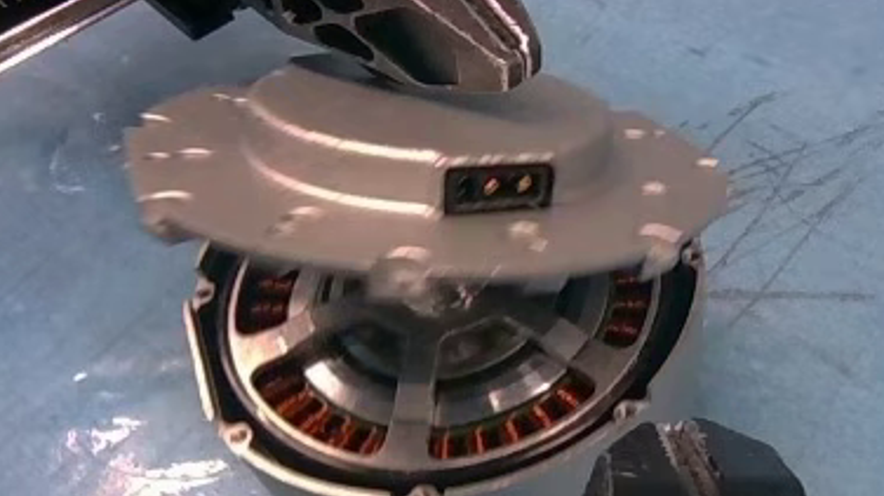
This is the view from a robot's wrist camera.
- Along the camera axes (x forward, y right, z down), how far is the small shiny silver spoked rotor from the camera in each direction? Give signed values in cm.
= [15.5, -2.1, 0.8]
- What is the position of the round grey metal lid expressed in the camera frame? Axes: x forward, y right, z down. Answer in cm.
= [12.6, -1.9, -2.4]
